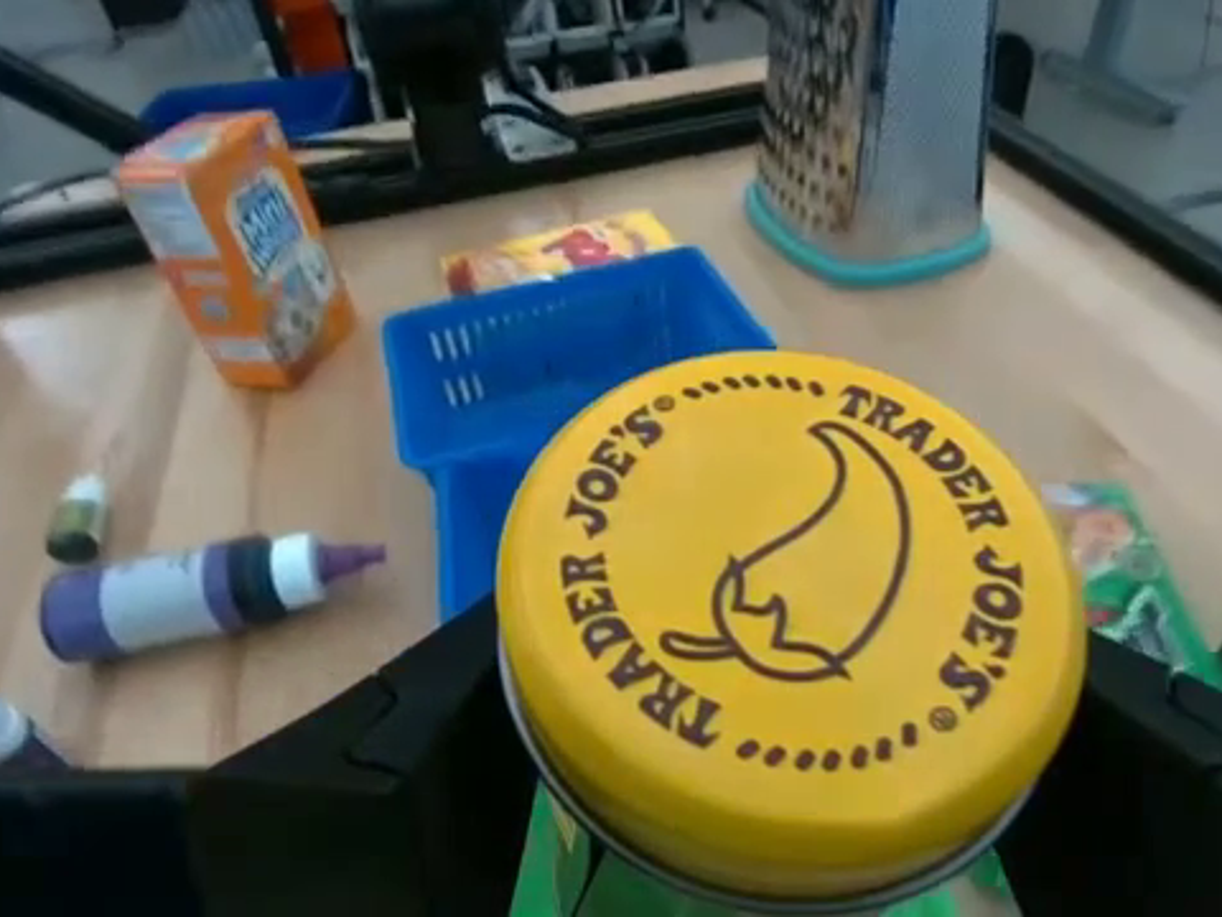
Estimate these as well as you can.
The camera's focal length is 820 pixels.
If a photographer sorted just the tiny white-capped bottle near (1, 747) and the lid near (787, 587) into near and far layers, would the lid go in the background or the foreground?
the foreground
If the robot exchanged the positions of the tiny white-capped bottle near (1, 747) and the lid, would the tiny white-capped bottle near (1, 747) appear on the left or right of the lid?
right
Suppose a radar at the camera lens pinged once. Would the echo off the lid arrive before the echo off the tiny white-capped bottle near (1, 747)?
yes
Suppose a hand passes sideways just in front of the lens, blocking the tiny white-capped bottle near (1, 747) later than the lid. From which side, right or left, did it enter?
right
